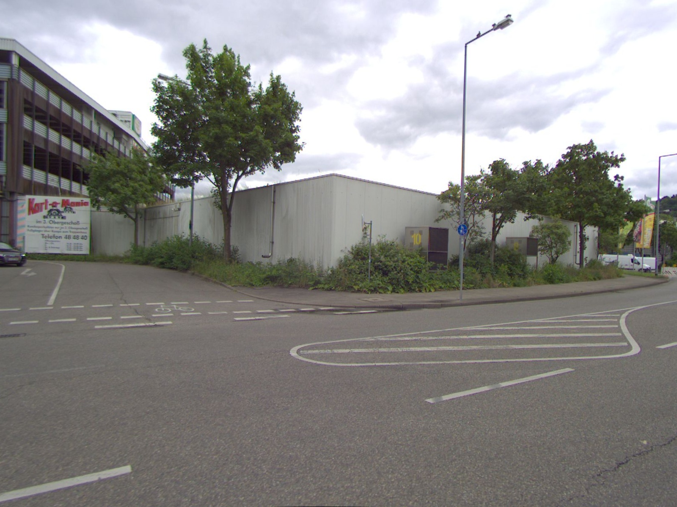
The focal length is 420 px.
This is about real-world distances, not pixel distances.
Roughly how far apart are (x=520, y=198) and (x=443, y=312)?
11.7m

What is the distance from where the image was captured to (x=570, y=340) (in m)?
7.86

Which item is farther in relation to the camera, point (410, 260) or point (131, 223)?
point (131, 223)

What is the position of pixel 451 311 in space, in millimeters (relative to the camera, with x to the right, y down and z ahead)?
(3261, 1614, 12117)

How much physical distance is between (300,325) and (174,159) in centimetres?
1639

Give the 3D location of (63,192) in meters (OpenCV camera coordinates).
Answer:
(-23.68, -5.04, 35.15)

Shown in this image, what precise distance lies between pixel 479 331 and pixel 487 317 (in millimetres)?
2431

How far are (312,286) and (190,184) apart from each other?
45.0 feet

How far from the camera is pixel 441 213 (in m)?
21.7

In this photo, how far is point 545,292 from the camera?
732 inches

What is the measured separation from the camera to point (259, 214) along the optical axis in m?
21.8

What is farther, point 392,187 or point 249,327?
point 392,187

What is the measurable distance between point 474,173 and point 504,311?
36.4 ft

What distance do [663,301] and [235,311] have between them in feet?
51.5

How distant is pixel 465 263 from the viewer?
21.7 meters

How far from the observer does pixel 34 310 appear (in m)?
9.64

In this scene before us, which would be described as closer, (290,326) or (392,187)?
(290,326)

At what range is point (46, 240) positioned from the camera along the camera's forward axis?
32625 mm

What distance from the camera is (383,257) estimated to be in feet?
58.2

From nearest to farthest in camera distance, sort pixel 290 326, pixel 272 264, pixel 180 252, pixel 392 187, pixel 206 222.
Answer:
pixel 290 326 < pixel 272 264 < pixel 392 187 < pixel 180 252 < pixel 206 222

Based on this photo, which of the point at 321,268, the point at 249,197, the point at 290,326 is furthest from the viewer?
the point at 249,197

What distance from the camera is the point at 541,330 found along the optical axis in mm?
8862

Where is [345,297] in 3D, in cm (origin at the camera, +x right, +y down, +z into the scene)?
(22, 144, 1404)
